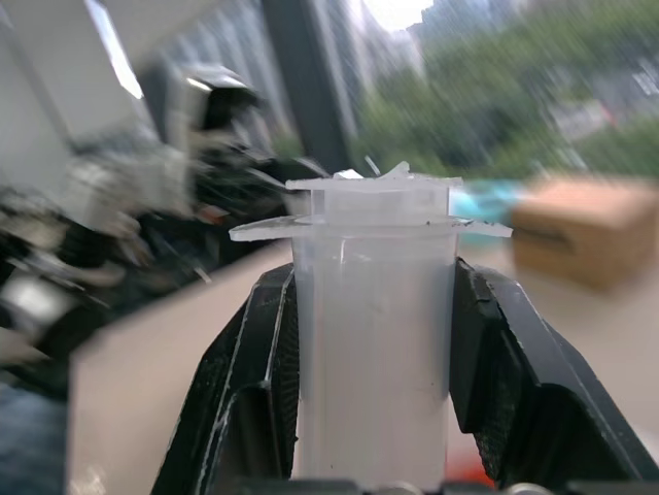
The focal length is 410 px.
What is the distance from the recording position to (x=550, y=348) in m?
0.061

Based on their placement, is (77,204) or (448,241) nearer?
(448,241)

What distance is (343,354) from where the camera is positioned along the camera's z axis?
0.086m

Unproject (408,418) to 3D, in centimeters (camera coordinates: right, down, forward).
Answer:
(1.9, 3.7, 8.7)

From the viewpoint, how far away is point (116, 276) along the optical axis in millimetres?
401

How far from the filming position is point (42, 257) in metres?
0.371

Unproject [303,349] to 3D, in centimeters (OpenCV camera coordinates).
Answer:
(-0.4, 2.2, 8.8)

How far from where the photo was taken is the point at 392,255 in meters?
0.081

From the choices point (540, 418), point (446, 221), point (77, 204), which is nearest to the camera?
point (540, 418)

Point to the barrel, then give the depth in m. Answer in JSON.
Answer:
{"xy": [373, 341], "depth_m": 0.085}

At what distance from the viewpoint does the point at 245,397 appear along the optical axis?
59 millimetres

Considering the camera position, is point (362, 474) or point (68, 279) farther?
point (68, 279)

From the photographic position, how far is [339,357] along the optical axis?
8.7 cm

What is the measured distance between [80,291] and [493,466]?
401 mm

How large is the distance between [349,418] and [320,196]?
48 mm

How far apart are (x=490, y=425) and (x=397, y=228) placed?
0.039 meters

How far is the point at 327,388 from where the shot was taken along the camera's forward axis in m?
0.089

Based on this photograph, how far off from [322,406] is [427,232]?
0.145ft
